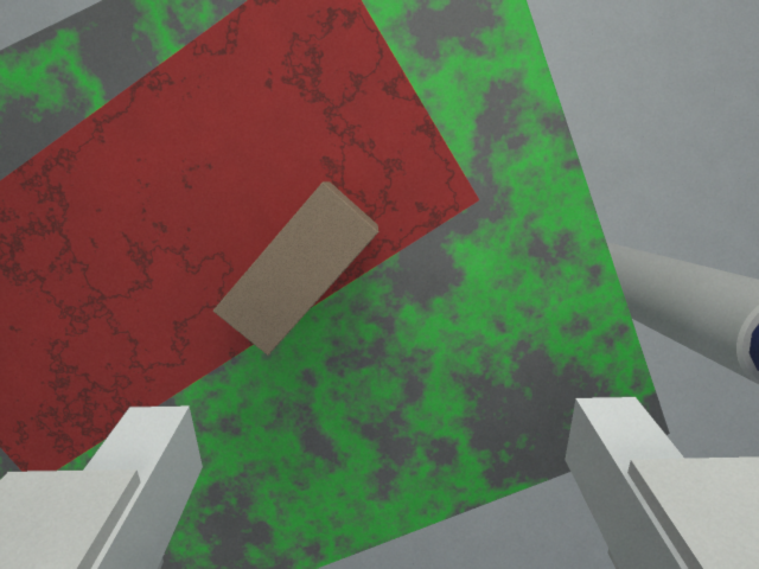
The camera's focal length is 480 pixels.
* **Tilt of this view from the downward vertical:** 12°
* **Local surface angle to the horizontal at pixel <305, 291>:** 0°
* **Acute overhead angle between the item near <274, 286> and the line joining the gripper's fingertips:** 47°
